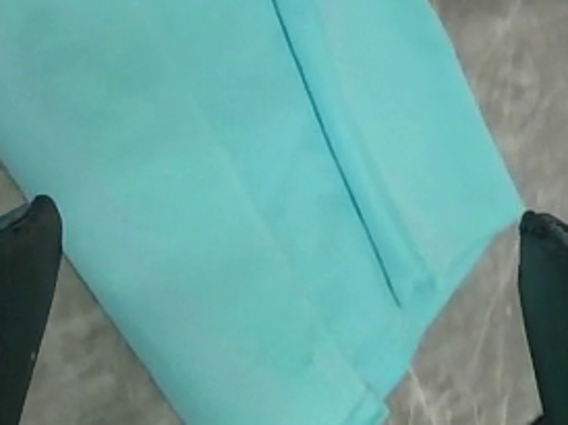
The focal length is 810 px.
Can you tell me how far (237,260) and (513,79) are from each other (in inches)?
9.35

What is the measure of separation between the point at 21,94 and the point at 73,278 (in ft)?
0.251

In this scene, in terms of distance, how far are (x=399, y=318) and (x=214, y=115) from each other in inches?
6.06

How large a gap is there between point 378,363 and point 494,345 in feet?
0.334

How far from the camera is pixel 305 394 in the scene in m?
0.403

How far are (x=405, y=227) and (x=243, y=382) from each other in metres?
0.122

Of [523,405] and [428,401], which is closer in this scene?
[428,401]

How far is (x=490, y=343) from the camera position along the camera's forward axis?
0.492 m

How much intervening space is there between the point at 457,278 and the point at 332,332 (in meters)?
0.096

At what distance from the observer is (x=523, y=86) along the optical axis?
1.698ft

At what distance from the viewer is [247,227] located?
0.384 metres

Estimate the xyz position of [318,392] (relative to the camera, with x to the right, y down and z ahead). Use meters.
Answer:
(0.017, 0.087, 0.406)

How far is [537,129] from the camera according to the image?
52.7 centimetres

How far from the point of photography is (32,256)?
0.453 ft

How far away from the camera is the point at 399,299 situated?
17.35 inches

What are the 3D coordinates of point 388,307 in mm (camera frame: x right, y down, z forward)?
(56, 50, 437)

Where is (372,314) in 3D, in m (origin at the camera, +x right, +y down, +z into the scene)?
(0.047, 0.052, 0.430)

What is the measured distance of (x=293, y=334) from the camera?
1.311ft

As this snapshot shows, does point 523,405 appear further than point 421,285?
Yes

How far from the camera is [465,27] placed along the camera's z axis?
482mm
